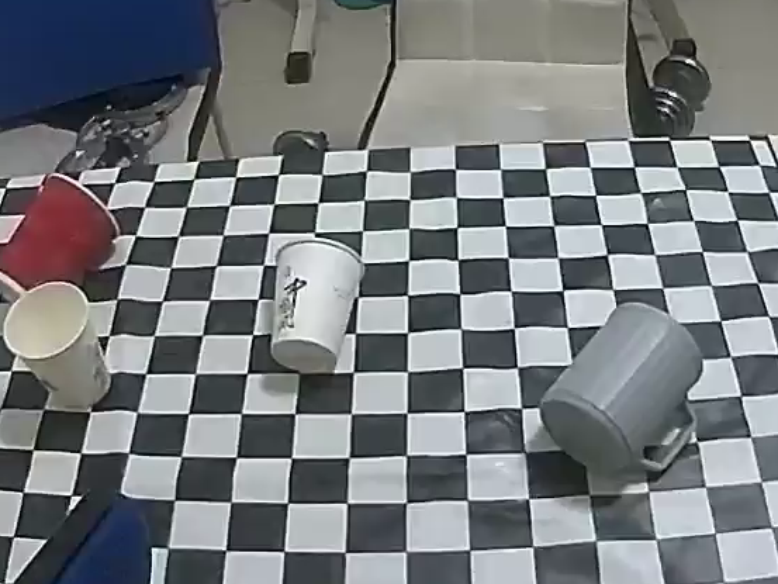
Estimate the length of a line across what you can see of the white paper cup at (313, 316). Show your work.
Real size ≈ 10.5 cm
Edges: (309, 371), (321, 238)
Size in the image = sqrt((321 - 309)^2 + (371 - 238)^2) = 134 px
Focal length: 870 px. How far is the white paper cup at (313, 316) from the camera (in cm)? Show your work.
Distance from the camera = focal length * real size / size in the image = 870 * 10.5 / 134 = 68.2 cm
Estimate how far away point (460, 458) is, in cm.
63.1
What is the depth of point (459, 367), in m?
0.69
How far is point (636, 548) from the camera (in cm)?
58.2
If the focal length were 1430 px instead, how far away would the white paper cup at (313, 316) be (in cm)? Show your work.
Distance from the camera = focal length * real size / size in the image = 1430 * 10.5 / 134 = 112.1 cm
